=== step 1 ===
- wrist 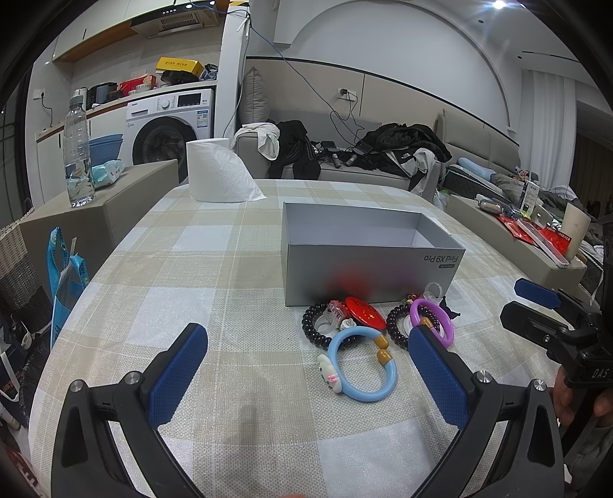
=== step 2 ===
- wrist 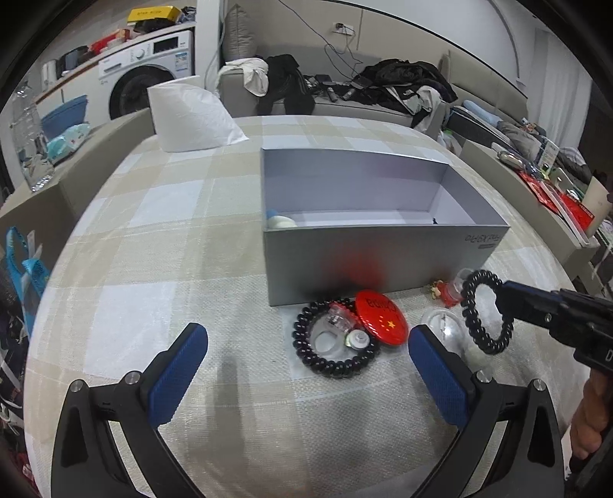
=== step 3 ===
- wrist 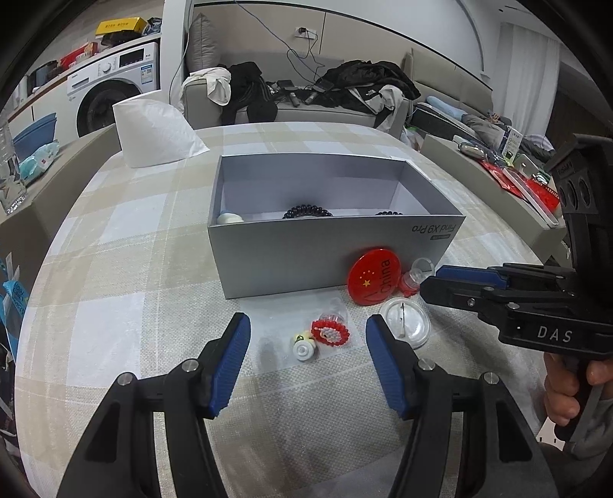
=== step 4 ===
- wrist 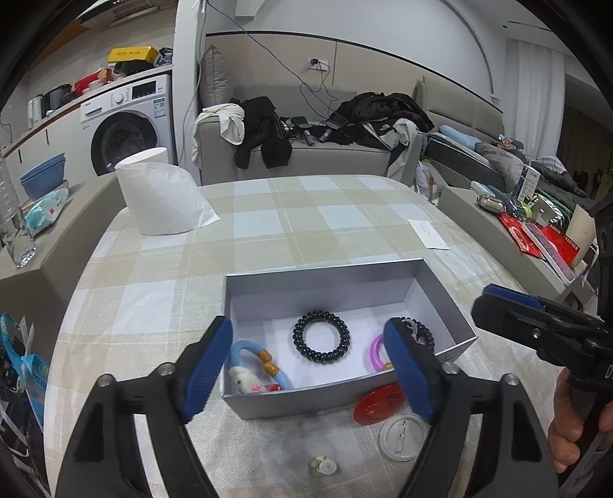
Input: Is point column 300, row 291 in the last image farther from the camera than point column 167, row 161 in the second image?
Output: No.
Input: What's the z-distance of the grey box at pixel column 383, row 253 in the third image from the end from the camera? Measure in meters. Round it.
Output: About 0.13 m.
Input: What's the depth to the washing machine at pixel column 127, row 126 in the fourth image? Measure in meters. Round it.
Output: About 0.84 m.
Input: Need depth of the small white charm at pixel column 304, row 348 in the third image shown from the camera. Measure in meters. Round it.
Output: About 0.13 m.
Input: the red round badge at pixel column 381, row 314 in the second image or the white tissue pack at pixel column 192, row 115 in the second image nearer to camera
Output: The red round badge.
